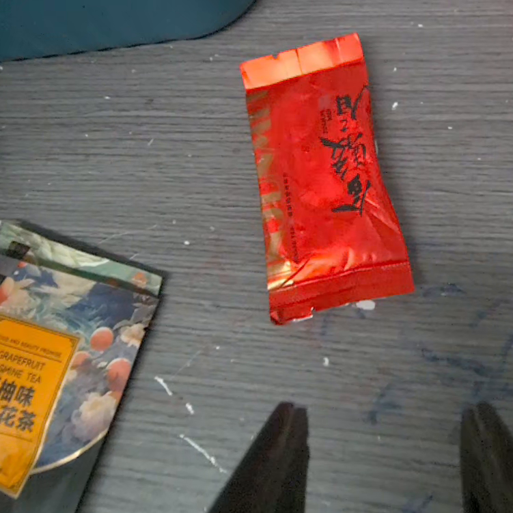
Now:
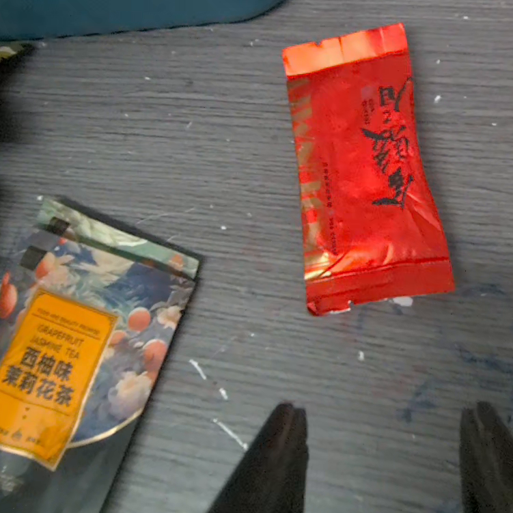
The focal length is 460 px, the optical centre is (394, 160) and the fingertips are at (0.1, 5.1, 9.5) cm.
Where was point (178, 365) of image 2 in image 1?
[143, 383]
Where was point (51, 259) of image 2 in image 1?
[10, 284]
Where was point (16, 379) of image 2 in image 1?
out of view
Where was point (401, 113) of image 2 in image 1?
[359, 121]
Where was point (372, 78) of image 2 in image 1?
[329, 88]
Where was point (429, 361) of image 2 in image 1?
[392, 363]
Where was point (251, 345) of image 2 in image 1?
[216, 358]
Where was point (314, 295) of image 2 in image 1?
[277, 304]
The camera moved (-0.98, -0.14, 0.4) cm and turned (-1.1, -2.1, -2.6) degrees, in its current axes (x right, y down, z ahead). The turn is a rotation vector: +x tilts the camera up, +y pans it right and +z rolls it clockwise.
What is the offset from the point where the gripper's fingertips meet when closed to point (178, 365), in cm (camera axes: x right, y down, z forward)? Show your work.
Same point in image 1: (143, 383)
Lens distortion: small
With the camera's turn undone = (143, 383) rotated by (1.1, 2.1, 2.6) degrees = (157, 357)
Disparity in x = 157 - 178 = -21 px
Pixels from centre = 157 - 394 = -237 px
Depth = (focal length * move right - pixels from centre * move ahead) / disparity = (460 * (-0.98) - (-237) * 0.4) / (-21) = (-450.8 - (-94.8)) / (-21) = -356 / (-21) = 17.0 cm
Right of the camera ≈ -8.0 cm
Down from the camera ≈ 7.1 cm
Offset = (right, down, depth) - fingertips = (-8.0, 7.1, 17.0) - (0.1, 5.1, 9.5) = (-8.1, 2.0, 7.5) cm
Between the fingers? no
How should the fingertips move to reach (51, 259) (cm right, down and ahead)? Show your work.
Same point in image 1: (10, 284)
Lens distortion: small, but non-square pixels can throw off triangulation
Depth by eye ≈ 18.4 cm
Right of the camera ≈ -13.7 cm
Down from the camera ≈ 3.7 cm
Offset = (right, down, depth) - fingertips = (-13.7, 3.7, 18.4) - (0.1, 5.1, 9.5) = (-13.8, -1.4, 8.9) cm
Between the fingers? no
